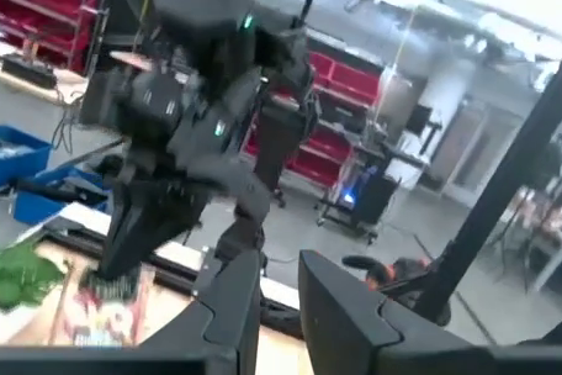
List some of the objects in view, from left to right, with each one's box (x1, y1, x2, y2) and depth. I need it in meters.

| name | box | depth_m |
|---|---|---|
| blue plastic bin | [14, 167, 107, 226] | 2.258 |
| red storage bin | [23, 14, 89, 53] | 4.388 |
| red storage bin | [328, 81, 376, 106] | 4.086 |
| red storage bin | [330, 64, 378, 96] | 4.065 |

